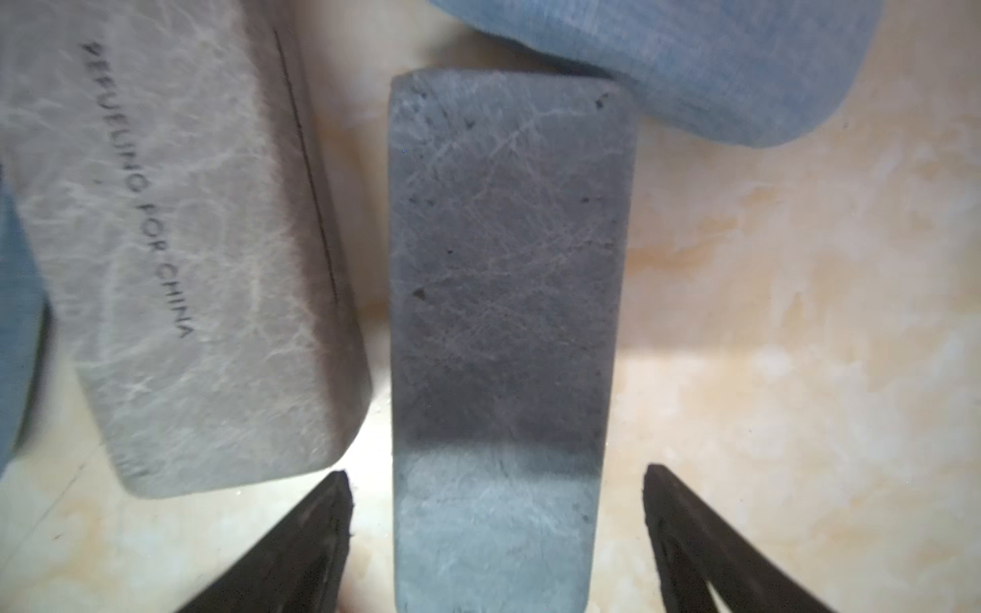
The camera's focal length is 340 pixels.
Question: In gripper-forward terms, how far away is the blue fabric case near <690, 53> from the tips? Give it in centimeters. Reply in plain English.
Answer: The approach depth from the fingertips to the blue fabric case near <690, 53> is about 4.6 cm.

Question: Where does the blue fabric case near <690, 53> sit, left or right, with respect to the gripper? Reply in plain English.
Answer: Relative to the gripper, the blue fabric case near <690, 53> is on the right.

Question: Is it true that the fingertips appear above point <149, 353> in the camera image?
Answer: No.

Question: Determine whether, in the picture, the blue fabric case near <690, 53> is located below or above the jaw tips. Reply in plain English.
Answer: The blue fabric case near <690, 53> appears above the jaw tips in the picture.

